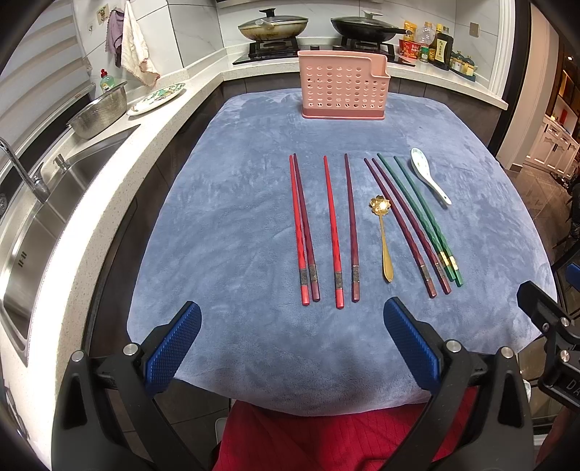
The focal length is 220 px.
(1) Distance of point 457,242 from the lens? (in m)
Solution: Roughly 0.238 m.
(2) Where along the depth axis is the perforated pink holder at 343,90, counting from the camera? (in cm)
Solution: About 36.5 cm from the camera.
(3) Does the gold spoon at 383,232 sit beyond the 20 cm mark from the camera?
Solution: Yes.
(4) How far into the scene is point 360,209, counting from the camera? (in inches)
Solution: Close to 11.1 in.
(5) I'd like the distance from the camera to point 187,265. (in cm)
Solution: It's about 25.5 cm away.
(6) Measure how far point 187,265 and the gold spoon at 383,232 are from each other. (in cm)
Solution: It's about 24.6 cm.
